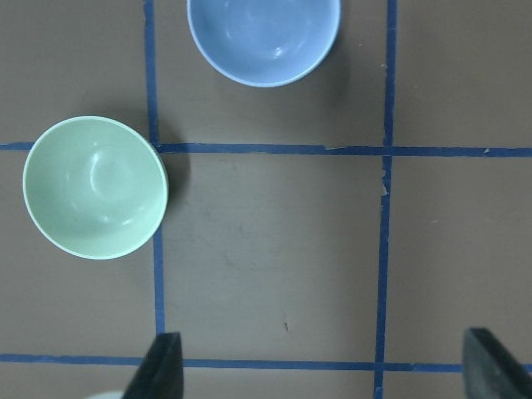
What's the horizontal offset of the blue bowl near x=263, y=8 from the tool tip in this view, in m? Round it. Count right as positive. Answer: -0.03
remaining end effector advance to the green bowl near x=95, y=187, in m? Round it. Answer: 0.31
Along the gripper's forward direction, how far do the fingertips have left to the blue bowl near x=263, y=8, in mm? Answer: 308
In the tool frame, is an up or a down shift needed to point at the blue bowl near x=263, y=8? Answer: up
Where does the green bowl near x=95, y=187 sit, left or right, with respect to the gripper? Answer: left
